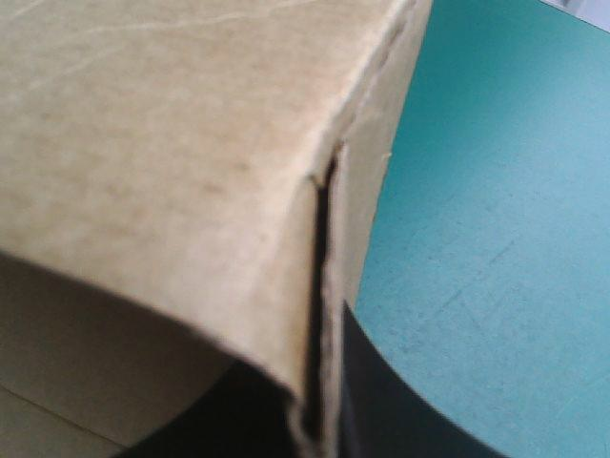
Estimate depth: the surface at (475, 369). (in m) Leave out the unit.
0.248

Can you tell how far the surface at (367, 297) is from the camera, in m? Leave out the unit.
0.266

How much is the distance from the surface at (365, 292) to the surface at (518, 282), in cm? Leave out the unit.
9.2

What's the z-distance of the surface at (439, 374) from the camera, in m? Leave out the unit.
0.245

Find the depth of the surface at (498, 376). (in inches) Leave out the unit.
9.7

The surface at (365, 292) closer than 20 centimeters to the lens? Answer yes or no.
No

